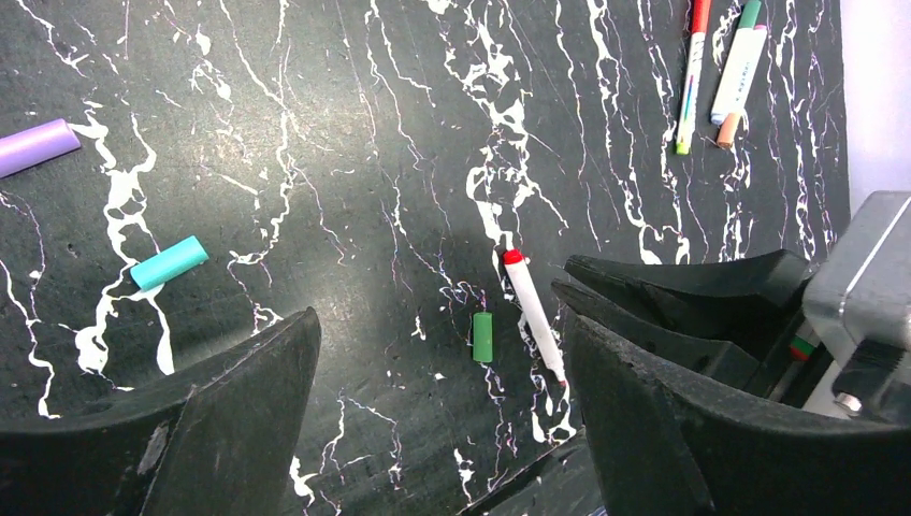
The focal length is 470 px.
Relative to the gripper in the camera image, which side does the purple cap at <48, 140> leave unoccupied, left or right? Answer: right
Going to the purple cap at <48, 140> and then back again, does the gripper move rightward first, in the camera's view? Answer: no
